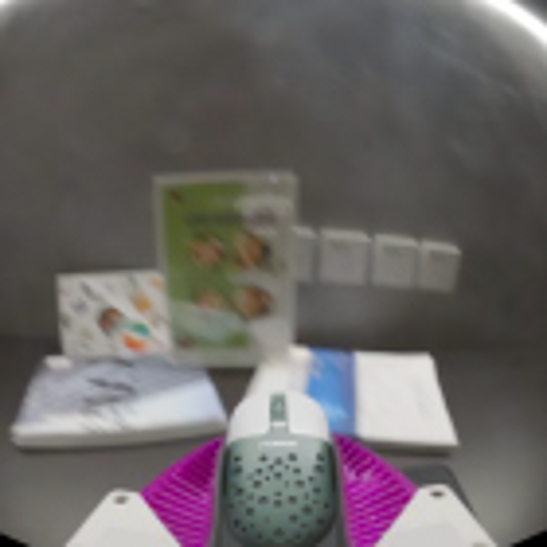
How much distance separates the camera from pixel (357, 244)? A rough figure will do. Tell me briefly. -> 61cm, roughly.
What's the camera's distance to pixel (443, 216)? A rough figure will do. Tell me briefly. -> Pixel (443, 216) sits about 61cm away.
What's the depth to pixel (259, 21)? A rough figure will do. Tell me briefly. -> It's 50cm away.
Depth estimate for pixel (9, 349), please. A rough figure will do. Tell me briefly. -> Maybe 54cm.
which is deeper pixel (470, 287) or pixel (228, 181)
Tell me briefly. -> Pixel (470, 287) is deeper.
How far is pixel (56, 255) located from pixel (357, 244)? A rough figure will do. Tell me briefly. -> I get 58cm.
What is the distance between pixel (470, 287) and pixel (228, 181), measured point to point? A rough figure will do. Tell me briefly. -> Looks like 54cm.
